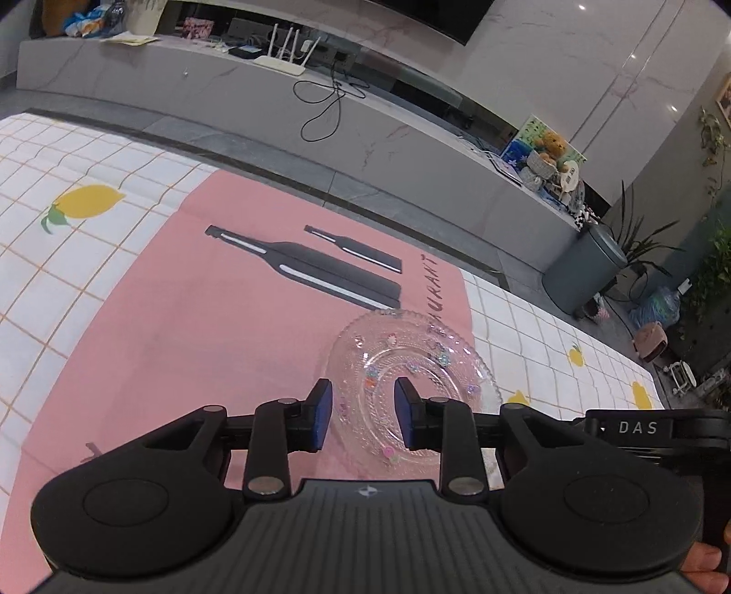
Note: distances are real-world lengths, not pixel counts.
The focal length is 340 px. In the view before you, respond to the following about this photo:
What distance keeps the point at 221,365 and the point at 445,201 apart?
128.0 cm

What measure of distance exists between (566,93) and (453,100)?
52.7cm

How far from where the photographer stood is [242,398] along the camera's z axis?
186mm

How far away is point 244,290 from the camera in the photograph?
9.22 inches

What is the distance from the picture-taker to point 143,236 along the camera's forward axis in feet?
0.727

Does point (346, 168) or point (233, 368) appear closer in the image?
point (233, 368)

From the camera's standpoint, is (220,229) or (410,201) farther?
(410,201)

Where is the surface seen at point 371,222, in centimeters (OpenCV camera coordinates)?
(1.8, -27.7, 112.3)

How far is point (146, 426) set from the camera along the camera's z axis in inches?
5.84

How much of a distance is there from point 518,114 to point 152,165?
1470 millimetres

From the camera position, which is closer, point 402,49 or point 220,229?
point 220,229

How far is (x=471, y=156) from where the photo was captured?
1189 mm

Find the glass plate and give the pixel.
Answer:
(414,389)

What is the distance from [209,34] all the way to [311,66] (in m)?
0.532

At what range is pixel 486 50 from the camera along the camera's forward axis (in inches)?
40.65

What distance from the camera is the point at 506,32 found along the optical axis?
95.5cm

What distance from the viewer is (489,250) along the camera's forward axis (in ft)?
4.575

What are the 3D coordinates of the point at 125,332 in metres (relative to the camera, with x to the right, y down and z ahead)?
(-0.149, 0.017, 0.174)
